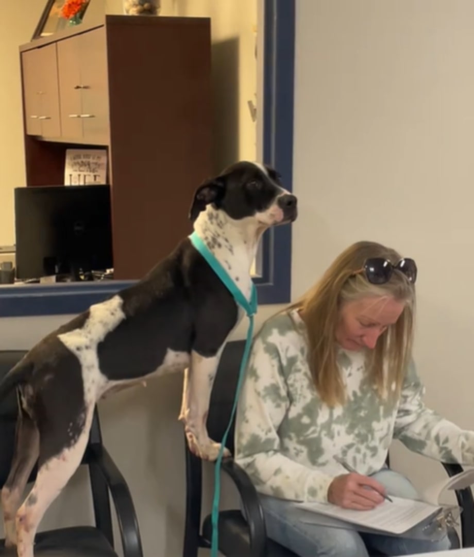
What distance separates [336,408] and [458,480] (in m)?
0.32

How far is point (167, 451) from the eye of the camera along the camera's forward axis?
7.22 ft

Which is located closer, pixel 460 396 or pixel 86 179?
pixel 460 396

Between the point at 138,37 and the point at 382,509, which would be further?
the point at 138,37

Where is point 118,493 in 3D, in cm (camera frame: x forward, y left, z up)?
(172, 26, -48)

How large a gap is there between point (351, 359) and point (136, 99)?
1583mm

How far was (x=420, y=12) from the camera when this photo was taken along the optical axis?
2.17 m

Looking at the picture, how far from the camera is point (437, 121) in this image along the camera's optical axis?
2242 millimetres

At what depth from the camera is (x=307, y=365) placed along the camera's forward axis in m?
1.79

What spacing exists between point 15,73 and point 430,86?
327 centimetres

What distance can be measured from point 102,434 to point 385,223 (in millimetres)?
1003

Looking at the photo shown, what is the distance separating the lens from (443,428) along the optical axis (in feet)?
6.24

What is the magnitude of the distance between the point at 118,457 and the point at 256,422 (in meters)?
0.59

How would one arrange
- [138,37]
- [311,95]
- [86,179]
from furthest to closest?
[86,179], [138,37], [311,95]

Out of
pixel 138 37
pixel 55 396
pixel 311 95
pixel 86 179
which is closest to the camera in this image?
pixel 55 396

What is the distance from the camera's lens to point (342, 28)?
2.11 m

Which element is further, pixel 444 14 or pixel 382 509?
pixel 444 14

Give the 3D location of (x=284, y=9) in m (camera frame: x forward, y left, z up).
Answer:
(2.04, -0.12, 0.71)

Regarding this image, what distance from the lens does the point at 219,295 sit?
5.16ft

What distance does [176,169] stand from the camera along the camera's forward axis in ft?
9.95

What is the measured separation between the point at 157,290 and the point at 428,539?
2.56 ft

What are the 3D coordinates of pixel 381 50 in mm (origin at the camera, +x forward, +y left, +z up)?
(2156, -401, 635)

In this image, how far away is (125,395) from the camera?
2113 mm
